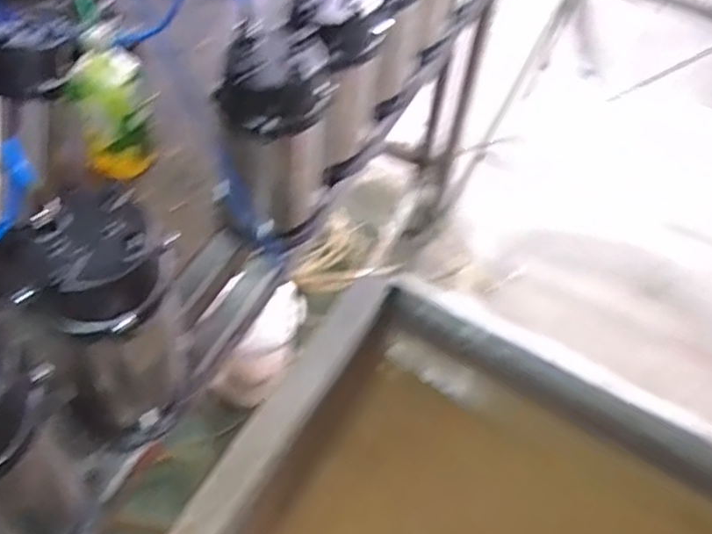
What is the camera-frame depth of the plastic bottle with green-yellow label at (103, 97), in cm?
93.8
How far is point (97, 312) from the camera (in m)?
0.592
